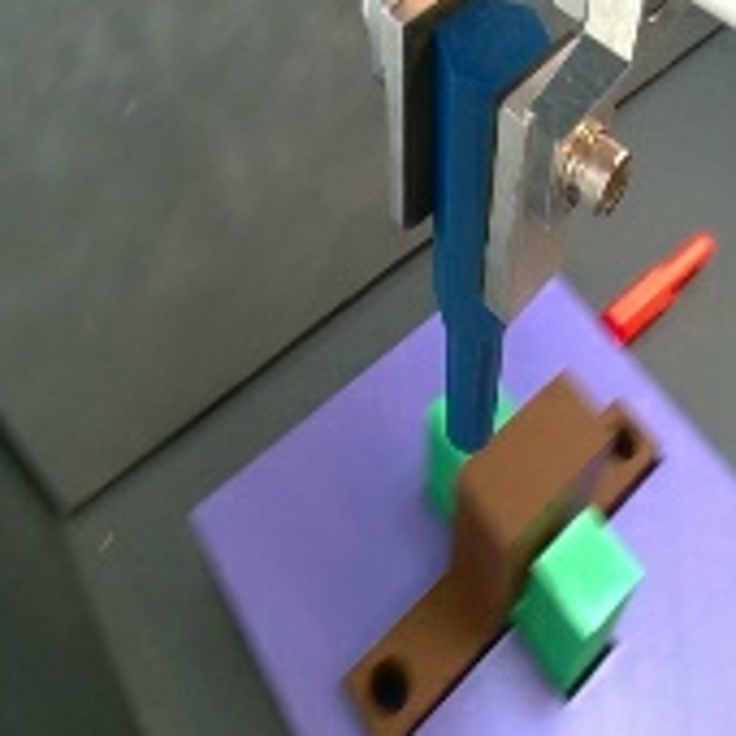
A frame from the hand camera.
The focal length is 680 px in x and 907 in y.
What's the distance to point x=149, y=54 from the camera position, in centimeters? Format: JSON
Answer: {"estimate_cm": 40.2}
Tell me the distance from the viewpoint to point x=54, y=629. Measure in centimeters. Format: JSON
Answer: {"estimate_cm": 33.5}
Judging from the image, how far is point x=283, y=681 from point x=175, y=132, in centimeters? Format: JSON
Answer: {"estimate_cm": 24.7}
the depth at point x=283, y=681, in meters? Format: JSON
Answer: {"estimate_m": 0.304}
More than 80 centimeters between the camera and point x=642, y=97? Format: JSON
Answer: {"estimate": false}
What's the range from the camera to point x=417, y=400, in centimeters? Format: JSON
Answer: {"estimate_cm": 36.9}
